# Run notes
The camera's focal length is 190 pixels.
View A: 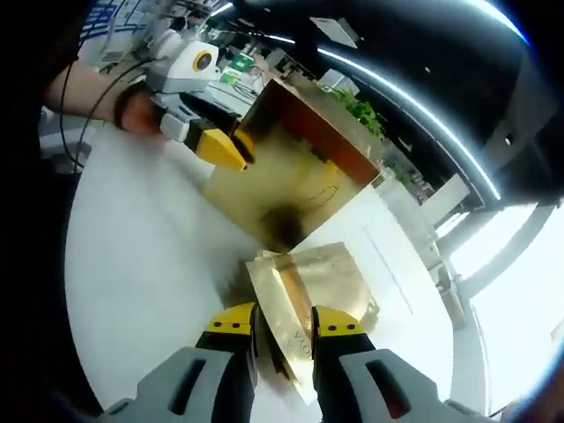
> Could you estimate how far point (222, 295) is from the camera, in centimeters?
14.7
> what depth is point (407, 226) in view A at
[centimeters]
100.1
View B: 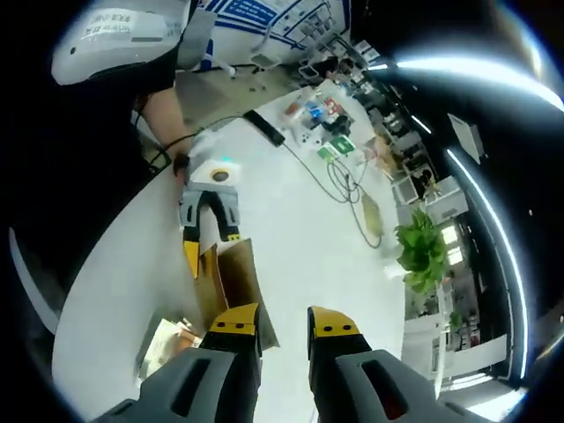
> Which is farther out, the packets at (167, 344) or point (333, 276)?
point (333, 276)
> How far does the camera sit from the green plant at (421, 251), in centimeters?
59.2
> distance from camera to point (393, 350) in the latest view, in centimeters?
60.2
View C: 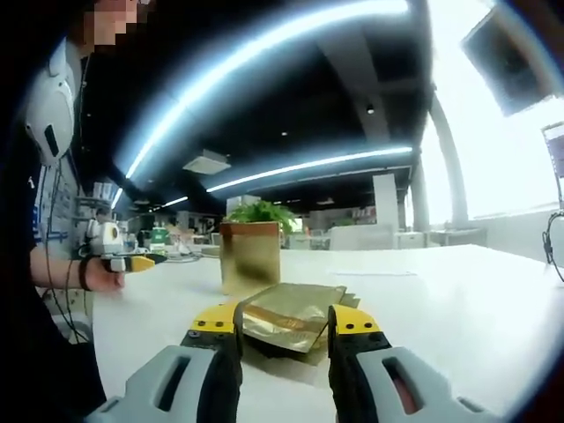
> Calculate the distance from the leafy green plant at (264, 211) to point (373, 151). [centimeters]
367.7
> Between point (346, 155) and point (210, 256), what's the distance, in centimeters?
380.1
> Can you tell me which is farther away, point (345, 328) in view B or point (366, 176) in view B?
point (366, 176) in view B
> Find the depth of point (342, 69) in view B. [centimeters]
266.7
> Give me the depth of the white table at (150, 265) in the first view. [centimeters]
11.7
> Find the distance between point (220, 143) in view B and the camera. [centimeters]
23.9
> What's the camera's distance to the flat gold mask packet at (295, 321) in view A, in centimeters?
13.9
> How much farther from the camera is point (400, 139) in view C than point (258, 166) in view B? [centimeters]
276.9
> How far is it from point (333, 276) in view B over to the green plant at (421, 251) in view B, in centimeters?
39.5
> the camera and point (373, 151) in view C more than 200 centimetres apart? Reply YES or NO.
YES
